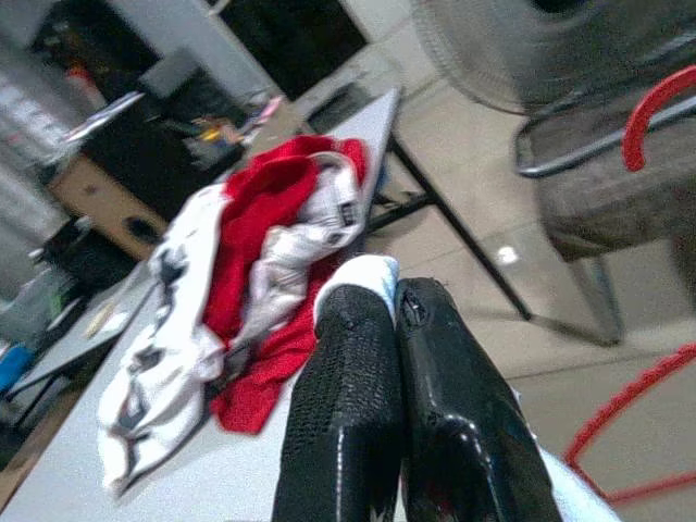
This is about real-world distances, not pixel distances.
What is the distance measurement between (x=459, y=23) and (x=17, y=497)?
1.13 meters

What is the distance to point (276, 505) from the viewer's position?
0.06 metres

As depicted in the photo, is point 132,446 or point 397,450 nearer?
point 397,450

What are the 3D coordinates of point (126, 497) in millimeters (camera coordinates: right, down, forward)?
(-264, 274, 513)

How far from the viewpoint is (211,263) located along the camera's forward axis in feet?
1.69

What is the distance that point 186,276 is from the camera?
524 millimetres

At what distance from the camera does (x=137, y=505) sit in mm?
485

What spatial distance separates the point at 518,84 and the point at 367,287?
2.957 ft

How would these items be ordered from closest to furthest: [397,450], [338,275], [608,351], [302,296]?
[397,450] → [338,275] → [302,296] → [608,351]

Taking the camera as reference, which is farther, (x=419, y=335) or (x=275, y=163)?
(x=275, y=163)

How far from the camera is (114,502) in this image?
523 millimetres

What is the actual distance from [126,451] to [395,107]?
671mm

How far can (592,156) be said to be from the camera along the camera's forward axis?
816 mm

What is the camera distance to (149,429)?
502mm

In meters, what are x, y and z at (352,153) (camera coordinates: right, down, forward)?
(-0.001, -0.166, 0.683)

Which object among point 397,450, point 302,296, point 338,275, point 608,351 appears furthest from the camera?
point 608,351

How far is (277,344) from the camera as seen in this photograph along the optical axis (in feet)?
1.49

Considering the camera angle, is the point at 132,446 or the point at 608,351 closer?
the point at 132,446

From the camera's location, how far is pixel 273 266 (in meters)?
0.48

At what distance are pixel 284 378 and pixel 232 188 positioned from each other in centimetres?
28.4

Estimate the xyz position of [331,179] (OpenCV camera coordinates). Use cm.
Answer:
(-3.0, -11.1, 60.5)

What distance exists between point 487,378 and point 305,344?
1.232 ft

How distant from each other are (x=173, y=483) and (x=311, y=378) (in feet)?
1.61
